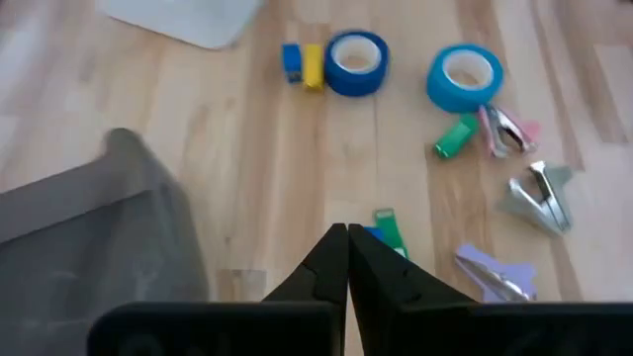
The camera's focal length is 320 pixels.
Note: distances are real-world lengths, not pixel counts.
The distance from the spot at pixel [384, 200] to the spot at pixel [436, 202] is 43 millimetres.
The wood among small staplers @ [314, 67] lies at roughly 297 millimetres from the camera.
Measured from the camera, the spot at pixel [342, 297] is 61 millimetres away.
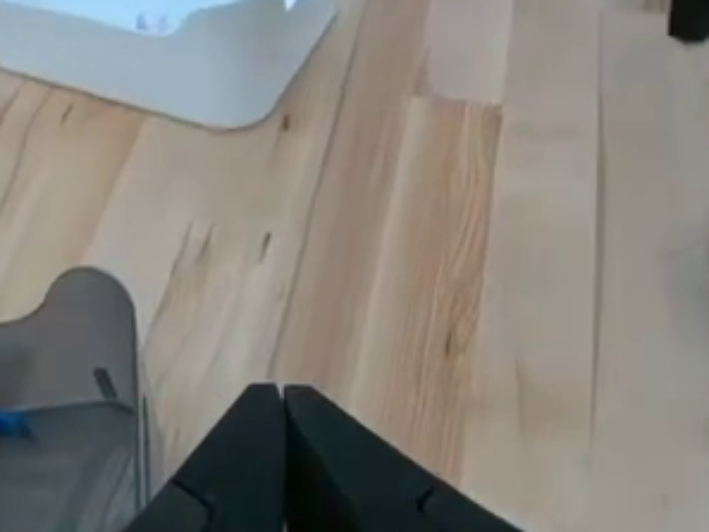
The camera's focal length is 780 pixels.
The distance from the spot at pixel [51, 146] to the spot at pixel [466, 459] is 253 millimetres.
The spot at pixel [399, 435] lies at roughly 296 millimetres from the camera.
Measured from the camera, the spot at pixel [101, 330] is 262 millimetres away.
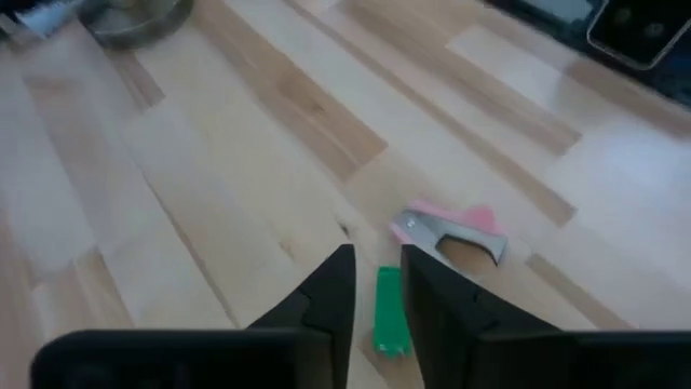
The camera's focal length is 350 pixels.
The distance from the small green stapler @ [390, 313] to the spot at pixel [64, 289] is 191 millimetres.
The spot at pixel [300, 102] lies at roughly 246 millimetres from the camera.
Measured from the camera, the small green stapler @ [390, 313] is 156 millimetres away.
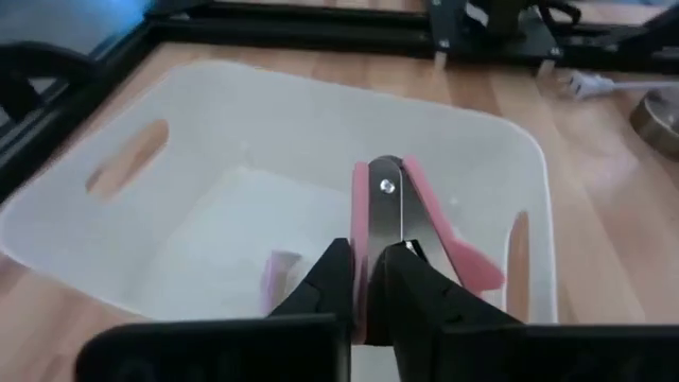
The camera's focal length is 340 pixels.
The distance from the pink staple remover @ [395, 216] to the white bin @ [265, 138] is 147 millimetres.
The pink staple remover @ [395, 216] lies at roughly 104 millimetres from the camera.
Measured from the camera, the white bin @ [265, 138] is 228 millimetres away.
